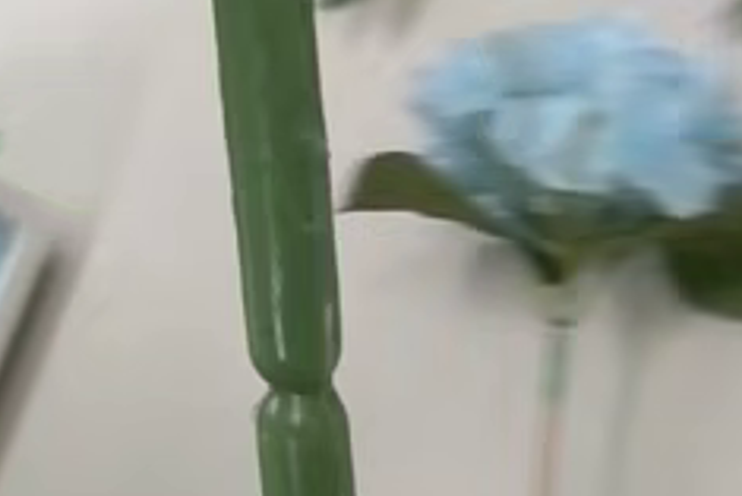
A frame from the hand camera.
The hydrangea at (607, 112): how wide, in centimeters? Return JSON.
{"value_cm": 6.6}
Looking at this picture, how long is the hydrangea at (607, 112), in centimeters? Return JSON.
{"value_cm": 12.0}
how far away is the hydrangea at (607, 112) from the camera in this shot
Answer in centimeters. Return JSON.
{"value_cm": 42.8}
